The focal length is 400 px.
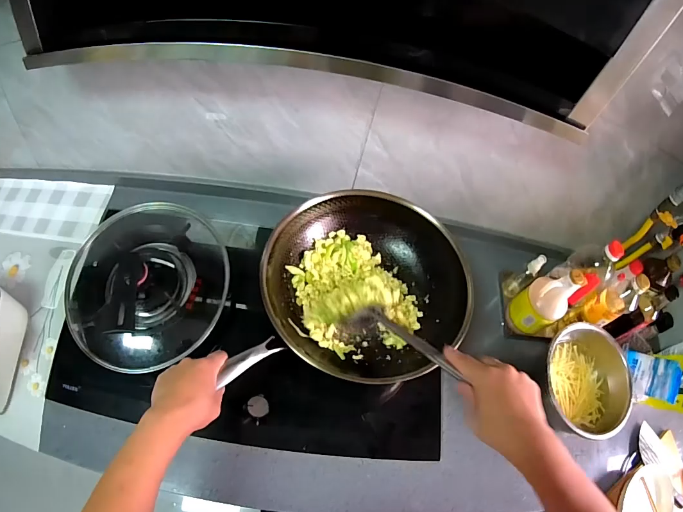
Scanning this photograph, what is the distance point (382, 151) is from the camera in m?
0.704

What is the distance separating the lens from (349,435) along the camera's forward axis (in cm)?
62.2

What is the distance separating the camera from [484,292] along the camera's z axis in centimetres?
82.3

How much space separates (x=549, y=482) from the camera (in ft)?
0.948

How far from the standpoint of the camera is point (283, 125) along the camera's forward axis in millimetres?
672

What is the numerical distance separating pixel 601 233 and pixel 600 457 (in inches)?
21.18

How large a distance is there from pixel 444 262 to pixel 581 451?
1.669ft

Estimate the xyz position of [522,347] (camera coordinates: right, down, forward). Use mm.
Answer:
(405, 200, 801)

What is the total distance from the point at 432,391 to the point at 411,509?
0.217 meters

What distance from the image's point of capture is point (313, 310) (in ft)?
2.066

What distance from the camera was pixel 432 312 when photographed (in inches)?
25.63

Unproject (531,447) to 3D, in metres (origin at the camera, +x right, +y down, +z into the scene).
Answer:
(0.179, 0.179, 0.311)

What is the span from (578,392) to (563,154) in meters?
0.477

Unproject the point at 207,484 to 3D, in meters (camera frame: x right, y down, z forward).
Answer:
(-0.225, 0.360, 0.534)

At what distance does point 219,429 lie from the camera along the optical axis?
662mm

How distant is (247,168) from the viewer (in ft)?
2.558

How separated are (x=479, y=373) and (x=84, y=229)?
0.820m

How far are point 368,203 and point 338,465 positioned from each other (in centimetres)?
45.2
